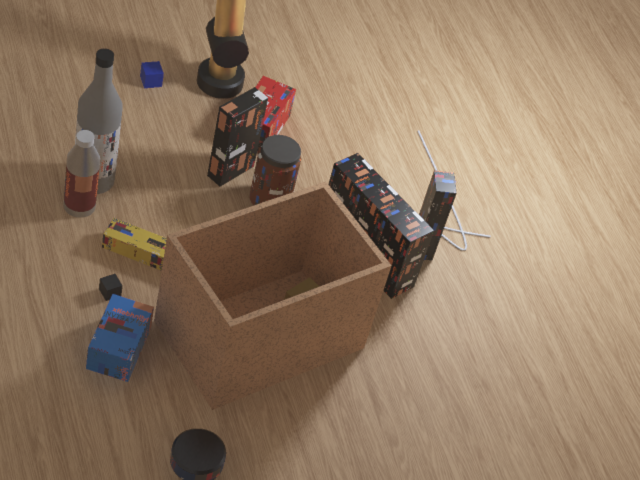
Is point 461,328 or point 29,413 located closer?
point 29,413

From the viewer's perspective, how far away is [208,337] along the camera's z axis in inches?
90.25

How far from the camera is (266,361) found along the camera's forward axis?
2352 mm

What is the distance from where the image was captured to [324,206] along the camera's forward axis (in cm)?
245.5

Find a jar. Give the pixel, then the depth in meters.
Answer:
[275, 169], 2.590 meters

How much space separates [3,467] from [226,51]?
93.5 centimetres

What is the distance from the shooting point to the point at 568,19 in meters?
3.22

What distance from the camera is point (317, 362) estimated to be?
96.59 inches

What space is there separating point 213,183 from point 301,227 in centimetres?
28.2

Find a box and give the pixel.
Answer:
(438, 206)

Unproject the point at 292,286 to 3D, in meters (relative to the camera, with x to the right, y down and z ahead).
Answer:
(-0.048, 0.081, 2.570)

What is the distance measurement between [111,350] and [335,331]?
0.36m

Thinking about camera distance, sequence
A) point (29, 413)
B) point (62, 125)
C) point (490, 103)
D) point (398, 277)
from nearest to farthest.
point (29, 413)
point (398, 277)
point (62, 125)
point (490, 103)

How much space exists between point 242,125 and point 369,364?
48.6 centimetres

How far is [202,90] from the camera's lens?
2854 mm

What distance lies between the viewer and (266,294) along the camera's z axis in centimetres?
254.7

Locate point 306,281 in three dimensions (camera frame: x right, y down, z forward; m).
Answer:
(-0.023, 0.071, 2.506)

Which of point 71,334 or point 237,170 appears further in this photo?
point 237,170

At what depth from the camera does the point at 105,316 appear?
2.38 metres
